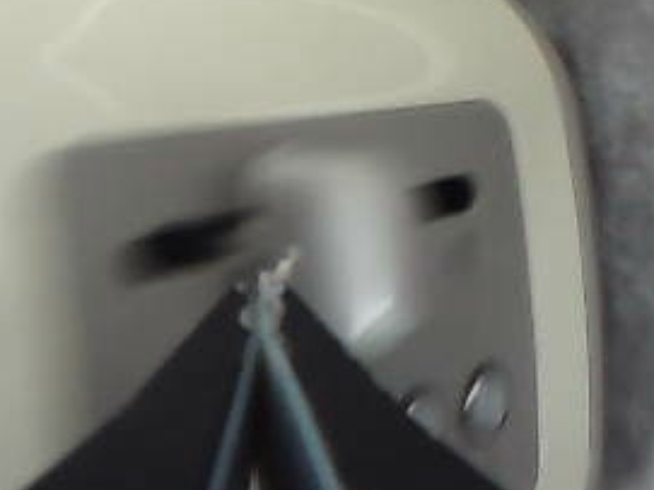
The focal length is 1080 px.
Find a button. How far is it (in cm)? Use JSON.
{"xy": [488, 397], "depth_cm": 22.0}
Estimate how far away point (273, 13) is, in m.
0.200
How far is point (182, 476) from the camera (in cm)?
8.5
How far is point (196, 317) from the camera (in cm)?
17.3
